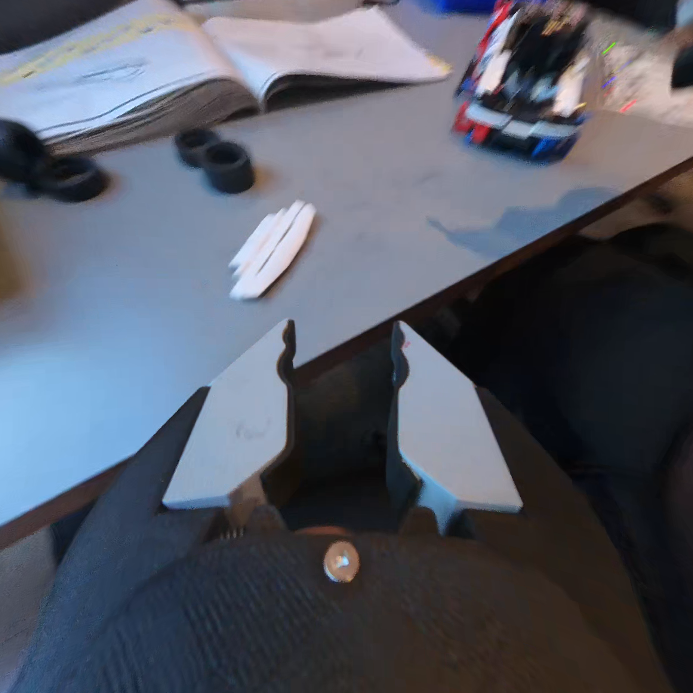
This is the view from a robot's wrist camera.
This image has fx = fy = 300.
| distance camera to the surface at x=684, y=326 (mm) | 244 |
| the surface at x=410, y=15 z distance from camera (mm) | 481 |
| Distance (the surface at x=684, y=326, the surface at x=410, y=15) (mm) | 582 |
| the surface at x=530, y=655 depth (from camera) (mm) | 40 |
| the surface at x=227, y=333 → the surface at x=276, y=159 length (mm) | 193 |
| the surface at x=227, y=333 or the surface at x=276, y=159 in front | surface at x=227, y=333 |
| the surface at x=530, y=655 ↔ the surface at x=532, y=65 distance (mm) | 466 |
